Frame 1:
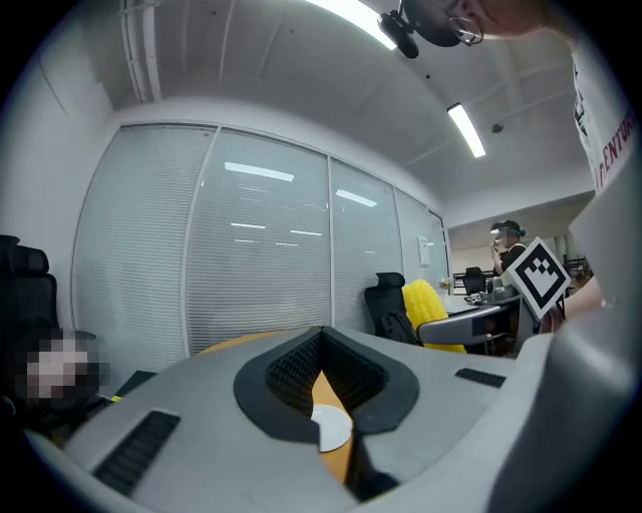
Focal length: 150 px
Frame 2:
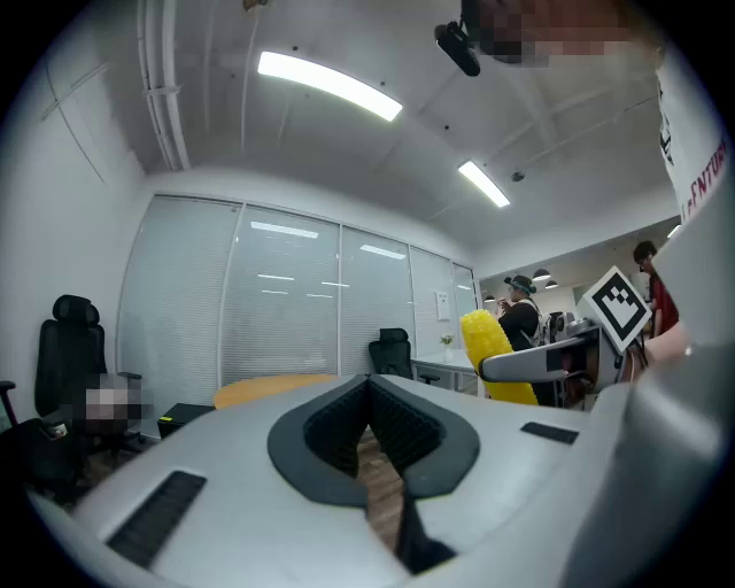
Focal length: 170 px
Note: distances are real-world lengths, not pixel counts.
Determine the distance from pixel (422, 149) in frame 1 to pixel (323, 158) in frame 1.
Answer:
Straight-line distance, pixel (422, 149) in frame 1 to pixel (323, 158) in frame 1: 2.45 m.
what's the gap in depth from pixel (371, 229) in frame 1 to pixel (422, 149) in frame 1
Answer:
Relative to pixel (371, 229) in frame 1, pixel (422, 149) in frame 1 is further back by 0.74 m.
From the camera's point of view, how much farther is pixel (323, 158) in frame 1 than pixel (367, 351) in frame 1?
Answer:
The front-to-back separation from pixel (367, 351) in frame 1 back to pixel (323, 158) in frame 1 is 1.33 m.
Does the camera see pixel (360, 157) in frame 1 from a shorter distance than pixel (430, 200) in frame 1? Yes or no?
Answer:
yes
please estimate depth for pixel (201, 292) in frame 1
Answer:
From the lens, pixel (201, 292) in frame 1 is about 0.80 m away.
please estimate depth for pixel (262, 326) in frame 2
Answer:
From the look of it, pixel (262, 326) in frame 2 is 1.37 m from the camera.
